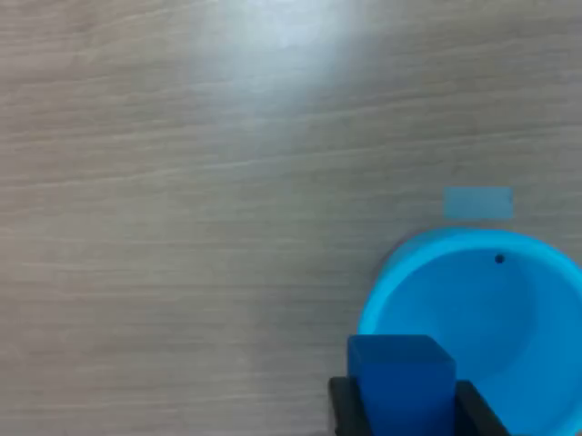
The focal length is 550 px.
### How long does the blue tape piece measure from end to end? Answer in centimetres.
3.4

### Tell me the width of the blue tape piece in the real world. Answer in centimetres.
1.7

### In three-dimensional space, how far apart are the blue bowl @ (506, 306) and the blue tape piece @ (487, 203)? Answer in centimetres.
5.4

